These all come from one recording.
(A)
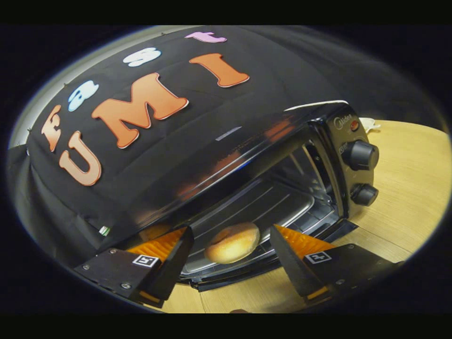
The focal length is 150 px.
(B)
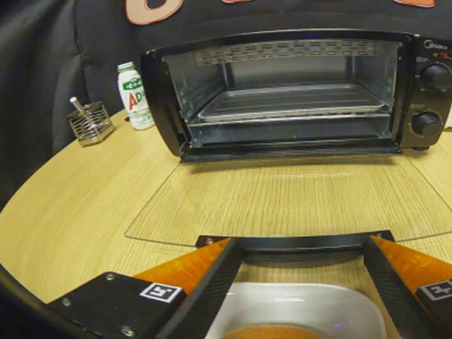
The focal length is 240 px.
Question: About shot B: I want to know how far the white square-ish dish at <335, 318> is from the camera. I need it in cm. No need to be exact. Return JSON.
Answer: {"value_cm": 12}

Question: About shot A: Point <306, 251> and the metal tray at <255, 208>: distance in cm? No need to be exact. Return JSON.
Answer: {"value_cm": 13}

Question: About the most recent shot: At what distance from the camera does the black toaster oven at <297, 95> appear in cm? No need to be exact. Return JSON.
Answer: {"value_cm": 34}

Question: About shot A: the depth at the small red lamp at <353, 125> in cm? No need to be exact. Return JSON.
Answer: {"value_cm": 9}

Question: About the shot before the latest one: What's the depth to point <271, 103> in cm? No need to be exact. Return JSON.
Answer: {"value_cm": 59}

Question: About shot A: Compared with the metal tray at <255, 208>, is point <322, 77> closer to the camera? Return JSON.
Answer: {"value": false}

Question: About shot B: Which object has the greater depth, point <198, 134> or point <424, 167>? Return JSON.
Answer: {"value": "point <198, 134>"}

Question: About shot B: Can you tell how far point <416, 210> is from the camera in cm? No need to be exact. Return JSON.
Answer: {"value_cm": 18}

